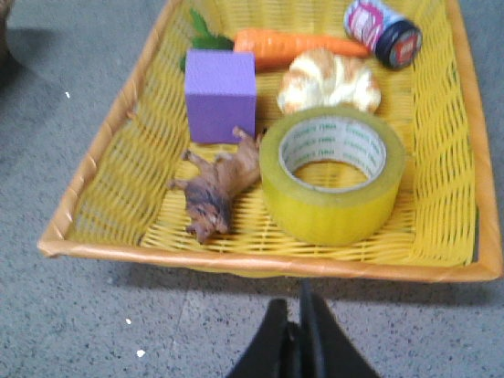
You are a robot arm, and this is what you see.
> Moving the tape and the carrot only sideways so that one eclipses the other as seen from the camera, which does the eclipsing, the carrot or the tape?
the tape
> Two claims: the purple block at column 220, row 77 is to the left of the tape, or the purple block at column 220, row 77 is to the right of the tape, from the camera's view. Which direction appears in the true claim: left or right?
left
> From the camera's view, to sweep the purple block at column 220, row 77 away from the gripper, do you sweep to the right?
no
